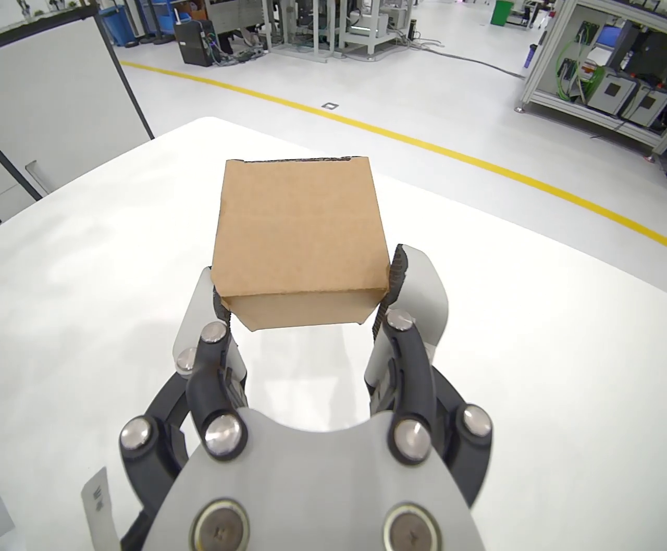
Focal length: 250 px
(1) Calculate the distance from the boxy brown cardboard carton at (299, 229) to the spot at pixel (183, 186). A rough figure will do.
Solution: 16 inches
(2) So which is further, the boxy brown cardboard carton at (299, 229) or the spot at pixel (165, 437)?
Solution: the boxy brown cardboard carton at (299, 229)
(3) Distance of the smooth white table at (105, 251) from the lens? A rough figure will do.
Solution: 14 inches
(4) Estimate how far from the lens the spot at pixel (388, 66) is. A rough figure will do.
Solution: 112 inches
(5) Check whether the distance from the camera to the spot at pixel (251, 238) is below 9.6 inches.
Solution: yep
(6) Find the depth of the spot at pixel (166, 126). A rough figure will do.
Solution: 79 inches
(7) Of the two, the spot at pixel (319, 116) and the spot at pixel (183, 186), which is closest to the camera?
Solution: the spot at pixel (183, 186)
